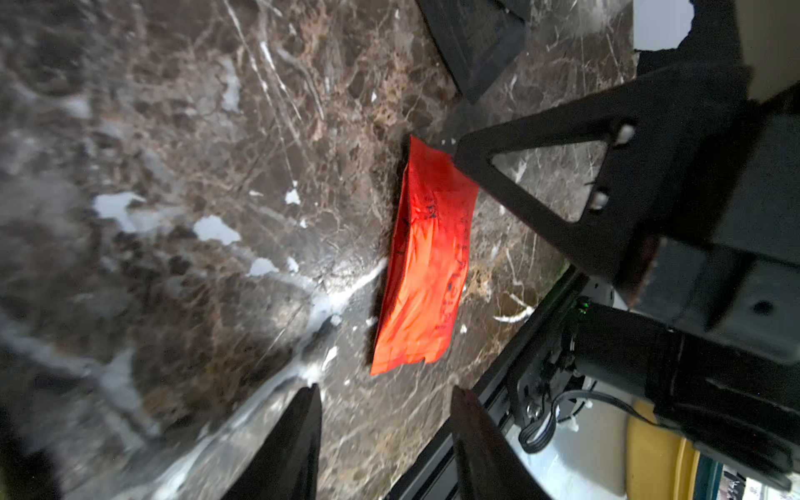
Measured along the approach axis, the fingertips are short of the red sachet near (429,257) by 2.2 inches.
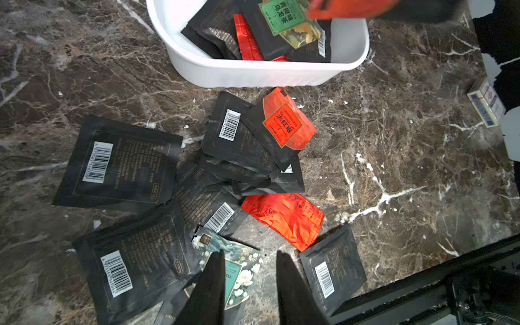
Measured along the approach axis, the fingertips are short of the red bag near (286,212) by 3.9 inches.
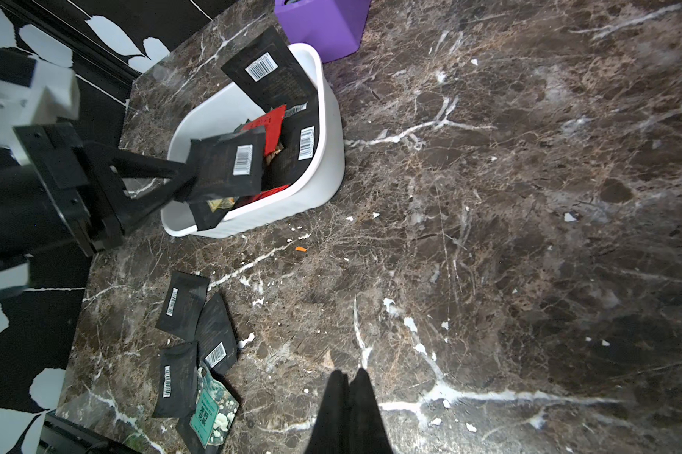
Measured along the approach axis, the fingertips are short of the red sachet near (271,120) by 9.2 inches.
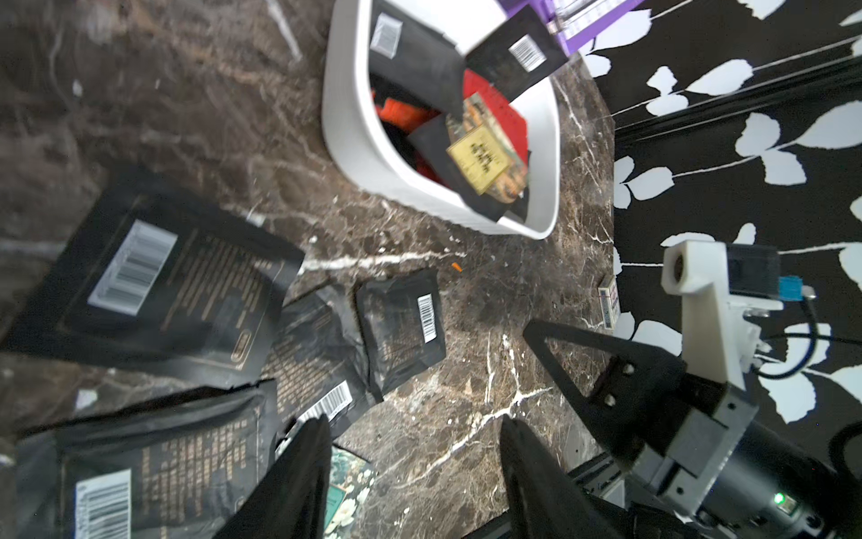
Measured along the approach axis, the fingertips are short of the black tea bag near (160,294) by 2.1 inches.
